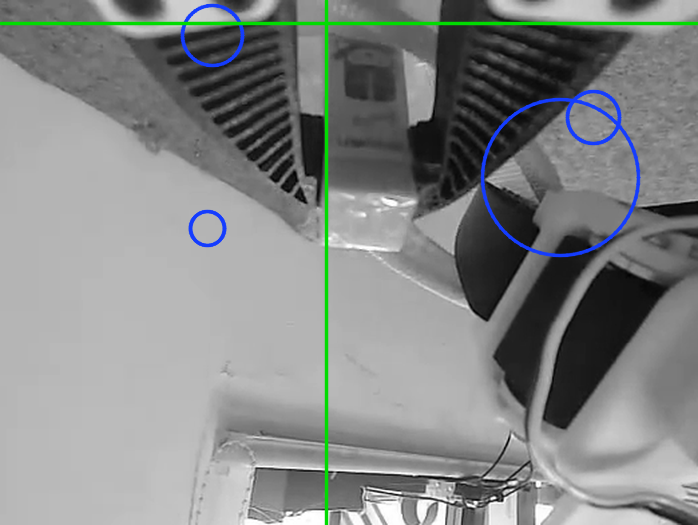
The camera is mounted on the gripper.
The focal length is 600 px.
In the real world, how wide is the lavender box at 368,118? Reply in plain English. From the image, the width of the lavender box at 368,118 is estimated at 1.8 cm.
